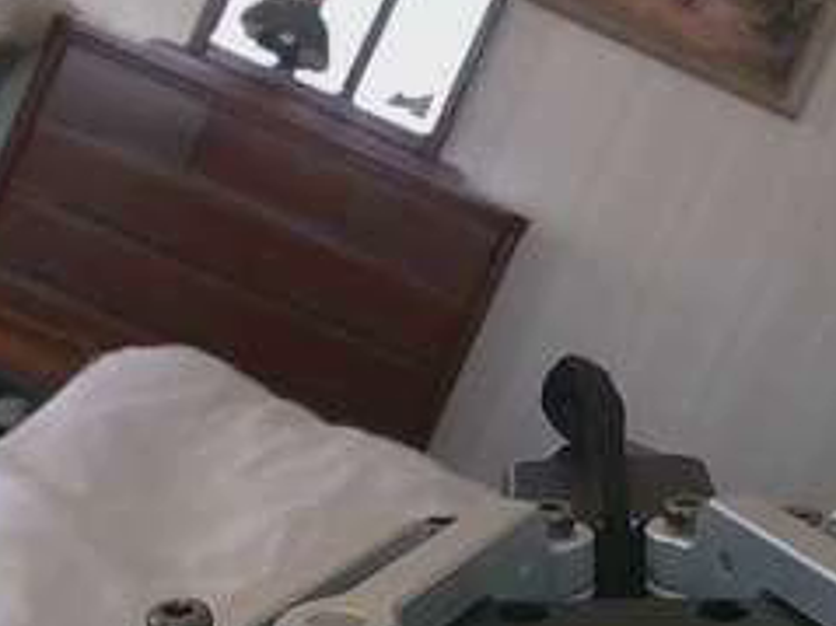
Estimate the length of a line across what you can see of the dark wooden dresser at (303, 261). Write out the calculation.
Physical size ≈ 113.4 cm
Edge pixels: (8, 141), (475, 331)
Size in pixels = sqrt((475 - 8)^2 + (331 - 141)^2) = 504 px
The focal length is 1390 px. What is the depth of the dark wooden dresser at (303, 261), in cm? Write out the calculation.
Distance = focal length * physical size / size in pixels = 1390 * 113.4 / 504 = 312.8 cm
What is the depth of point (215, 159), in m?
3.127
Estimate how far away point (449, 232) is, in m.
3.188
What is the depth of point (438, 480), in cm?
157.8
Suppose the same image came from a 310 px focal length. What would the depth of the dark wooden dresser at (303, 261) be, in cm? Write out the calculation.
Distance = focal length * physical size / size in pixels = 310 * 113.4 / 504 = 69.8 cm
